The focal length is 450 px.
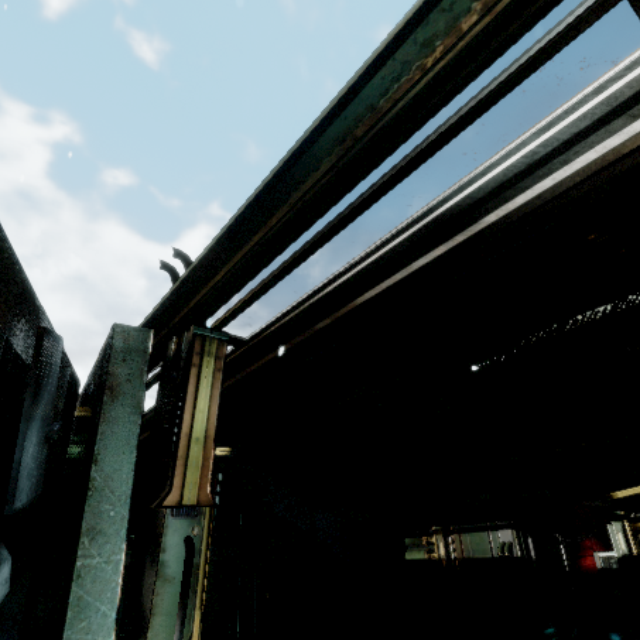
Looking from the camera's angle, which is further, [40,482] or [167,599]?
[40,482]

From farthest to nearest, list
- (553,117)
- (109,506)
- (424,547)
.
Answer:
(424,547) → (553,117) → (109,506)

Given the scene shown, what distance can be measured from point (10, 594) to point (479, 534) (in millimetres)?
9254

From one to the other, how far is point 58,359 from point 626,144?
284cm

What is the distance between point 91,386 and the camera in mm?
2072

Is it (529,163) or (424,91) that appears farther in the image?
(529,163)

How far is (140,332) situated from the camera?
1.84m

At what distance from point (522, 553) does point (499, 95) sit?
29.3 feet

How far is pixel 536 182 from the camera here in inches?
97.5

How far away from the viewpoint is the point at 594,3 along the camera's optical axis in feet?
5.37

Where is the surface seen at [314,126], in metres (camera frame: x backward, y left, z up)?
(-1.01, 0.01, 0.43)

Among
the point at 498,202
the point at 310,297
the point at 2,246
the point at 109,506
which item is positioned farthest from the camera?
the point at 310,297

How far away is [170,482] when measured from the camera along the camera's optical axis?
152cm

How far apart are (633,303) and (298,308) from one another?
12.6 ft

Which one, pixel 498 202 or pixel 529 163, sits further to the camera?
pixel 498 202

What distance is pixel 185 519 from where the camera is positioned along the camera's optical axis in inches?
60.1

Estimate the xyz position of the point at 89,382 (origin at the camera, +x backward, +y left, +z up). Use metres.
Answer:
(-2.17, 1.08, -0.30)

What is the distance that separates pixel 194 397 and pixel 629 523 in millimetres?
8303

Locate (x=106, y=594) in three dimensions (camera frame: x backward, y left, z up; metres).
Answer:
(-1.44, 0.67, -0.87)

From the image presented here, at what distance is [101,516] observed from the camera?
4.97 ft

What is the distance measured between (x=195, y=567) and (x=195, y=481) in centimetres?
27

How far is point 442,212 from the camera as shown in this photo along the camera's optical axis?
105 inches

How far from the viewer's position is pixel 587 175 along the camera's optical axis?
2.44 metres
